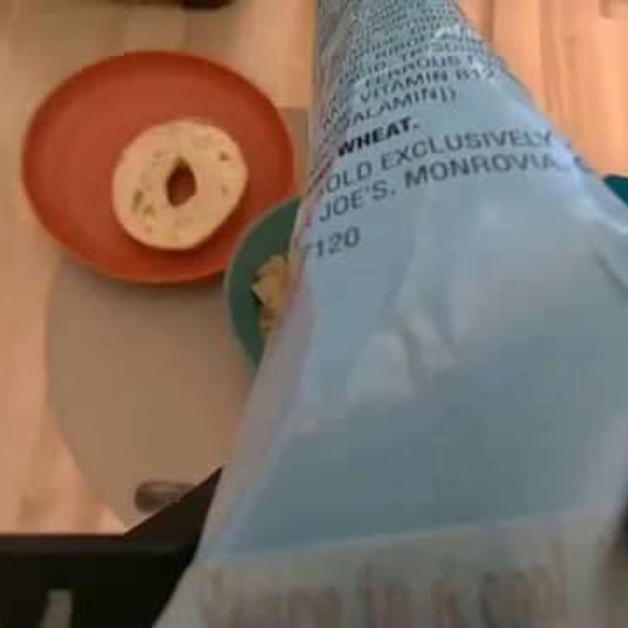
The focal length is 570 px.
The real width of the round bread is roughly 10.8 centimetres.
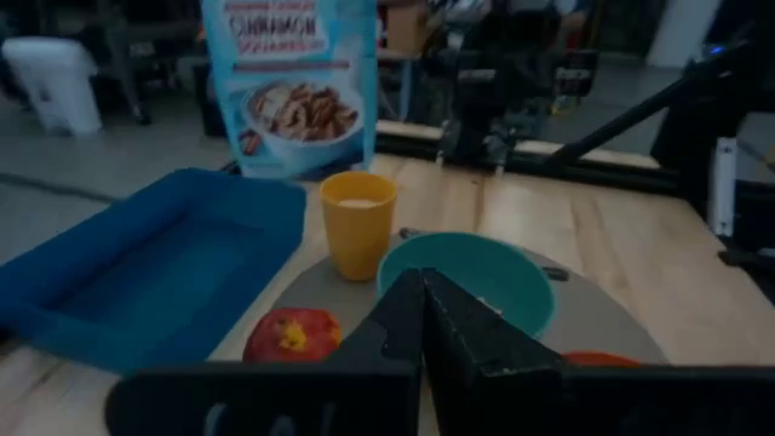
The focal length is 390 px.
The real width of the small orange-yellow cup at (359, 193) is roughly 6.8 centimetres.
